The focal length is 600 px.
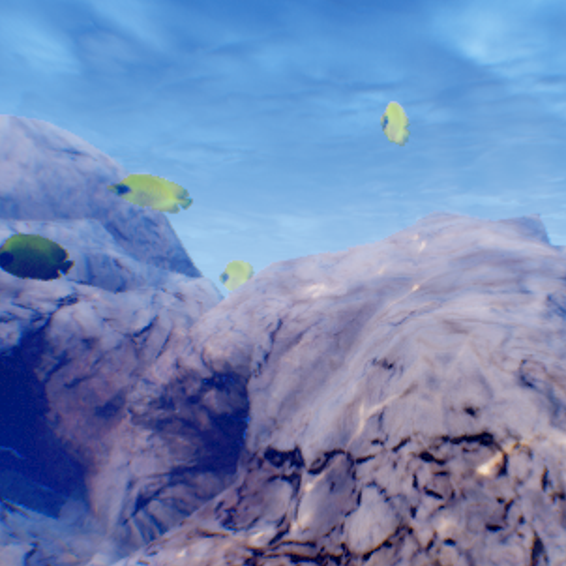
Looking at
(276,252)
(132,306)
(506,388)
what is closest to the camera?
(506,388)

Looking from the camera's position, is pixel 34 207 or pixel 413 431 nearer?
pixel 413 431

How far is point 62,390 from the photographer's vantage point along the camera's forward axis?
5.51 m

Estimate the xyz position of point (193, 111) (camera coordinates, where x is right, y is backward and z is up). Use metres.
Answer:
(-2.61, -19.94, 5.31)

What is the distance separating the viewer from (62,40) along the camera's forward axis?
15867 millimetres

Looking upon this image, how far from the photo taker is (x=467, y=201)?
29.7m

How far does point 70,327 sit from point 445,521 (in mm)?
4012

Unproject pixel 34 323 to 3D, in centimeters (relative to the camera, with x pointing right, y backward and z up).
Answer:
(-204, -550, -37)

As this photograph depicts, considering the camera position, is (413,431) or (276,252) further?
(276,252)

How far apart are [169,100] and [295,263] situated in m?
14.8

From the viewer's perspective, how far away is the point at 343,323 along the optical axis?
4.52 m

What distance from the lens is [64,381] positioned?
550cm

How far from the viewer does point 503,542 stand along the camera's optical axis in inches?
100

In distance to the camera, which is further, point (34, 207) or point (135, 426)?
point (34, 207)

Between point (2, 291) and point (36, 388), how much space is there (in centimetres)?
103

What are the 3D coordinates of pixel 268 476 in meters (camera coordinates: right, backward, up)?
(-0.07, -4.16, -1.36)

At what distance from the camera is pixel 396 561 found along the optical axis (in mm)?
2728

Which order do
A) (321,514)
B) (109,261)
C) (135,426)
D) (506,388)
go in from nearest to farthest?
(506,388) → (321,514) → (135,426) → (109,261)

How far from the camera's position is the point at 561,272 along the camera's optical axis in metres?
4.00

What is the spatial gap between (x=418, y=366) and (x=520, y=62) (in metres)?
14.1

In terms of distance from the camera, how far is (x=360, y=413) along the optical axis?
347cm

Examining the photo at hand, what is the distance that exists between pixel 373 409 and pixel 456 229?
8.38 feet

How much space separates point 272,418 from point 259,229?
36.4 meters
